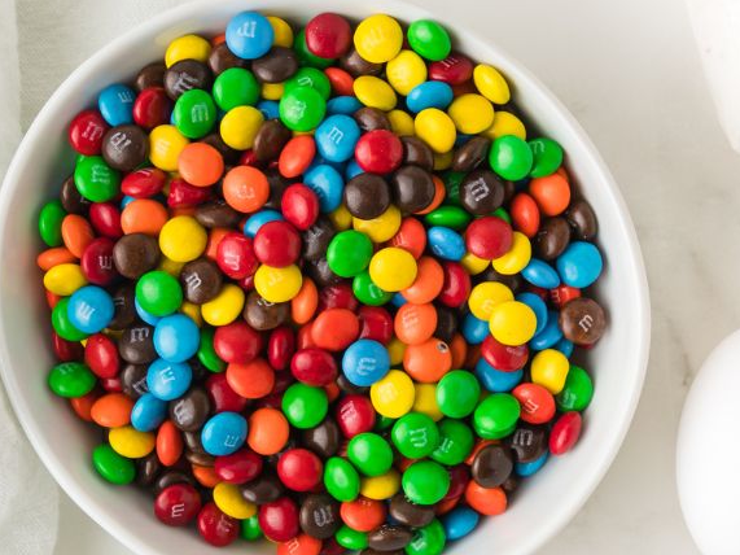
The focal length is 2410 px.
lens-to-white bowl of candy @ 301,339 distance (centimetres): 49.5
Euclidean the spot at 191,488–the white bowl of candy @ 301,339 (centimetres): 3.8
the spot at 271,327 depth (centimetres): 49.1
camera-to-spot at 710,300 distance (centimetres): 53.6
